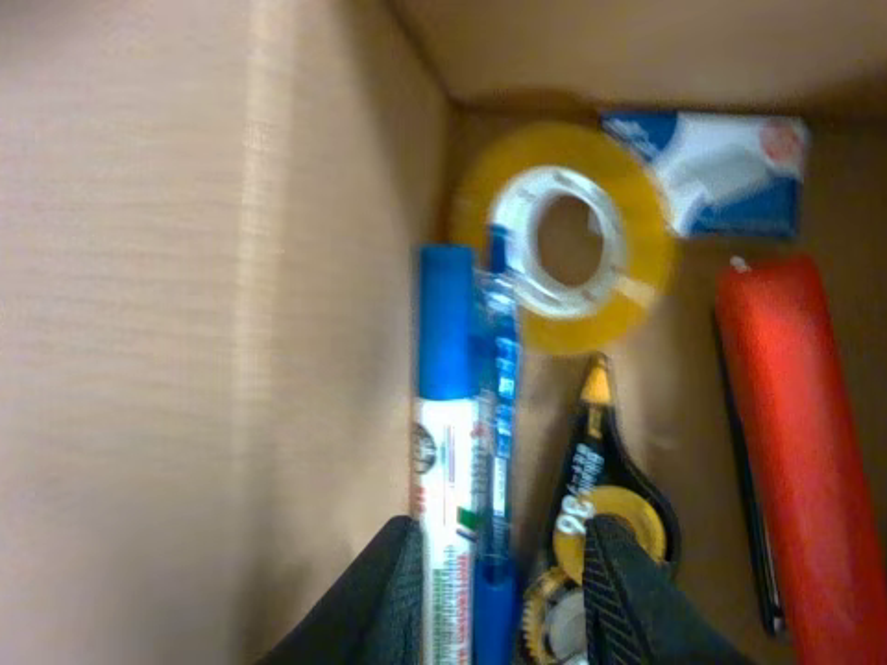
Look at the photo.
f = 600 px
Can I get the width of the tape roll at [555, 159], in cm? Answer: 3.9 cm.
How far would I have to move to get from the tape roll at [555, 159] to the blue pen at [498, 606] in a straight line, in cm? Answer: 11.9 cm.
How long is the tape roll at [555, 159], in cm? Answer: 5.6 cm.
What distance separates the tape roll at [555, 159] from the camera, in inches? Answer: 5.8 in.
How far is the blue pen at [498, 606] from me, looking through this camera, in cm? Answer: 16.3 cm.
